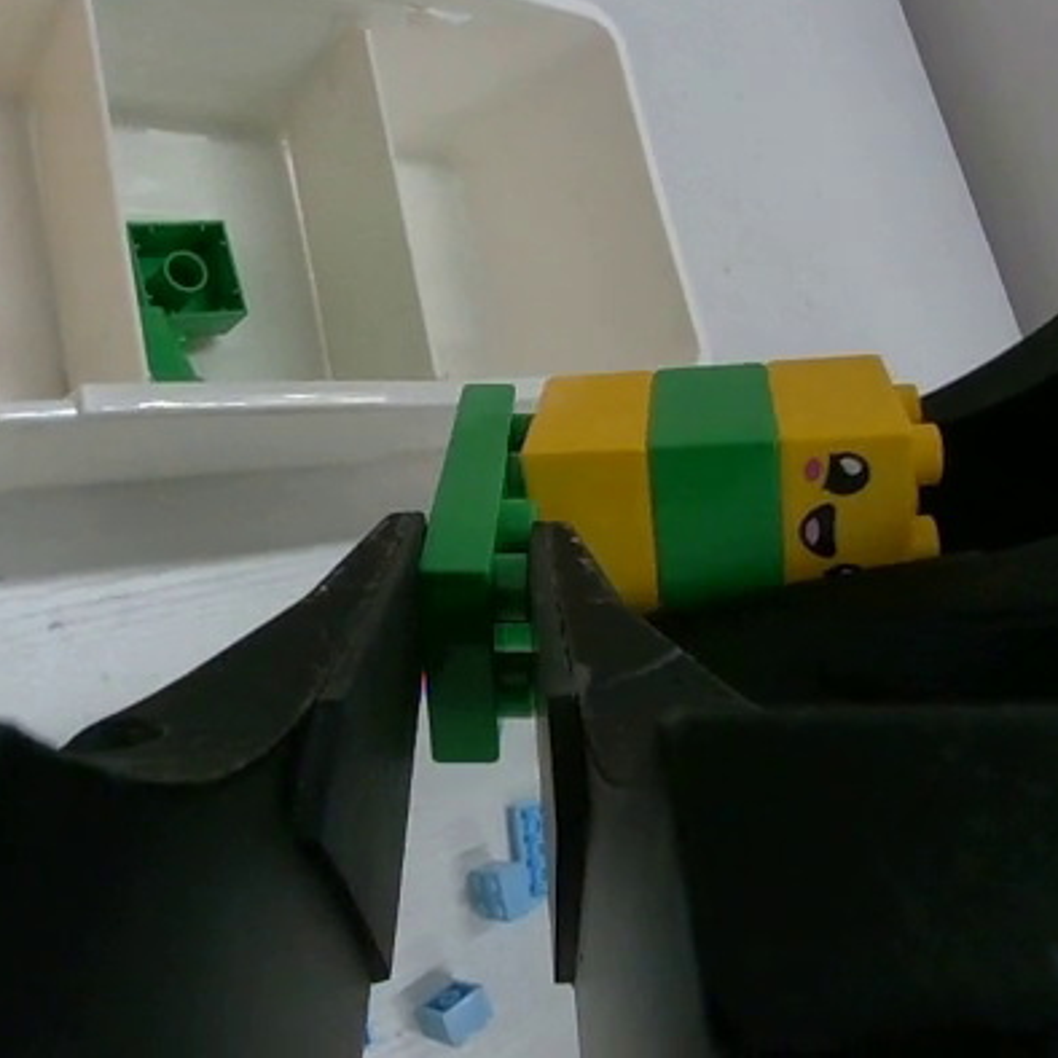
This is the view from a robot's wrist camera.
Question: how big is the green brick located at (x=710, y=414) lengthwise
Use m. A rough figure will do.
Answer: ~0.04m

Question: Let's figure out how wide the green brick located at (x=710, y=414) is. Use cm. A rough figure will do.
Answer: ~2cm

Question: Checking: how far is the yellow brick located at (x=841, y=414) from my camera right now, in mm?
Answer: ~158mm

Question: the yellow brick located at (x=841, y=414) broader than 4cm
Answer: no

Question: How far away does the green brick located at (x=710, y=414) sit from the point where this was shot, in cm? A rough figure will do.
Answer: ~16cm

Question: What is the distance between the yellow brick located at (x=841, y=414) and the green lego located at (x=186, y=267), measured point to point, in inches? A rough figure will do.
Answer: ~9in

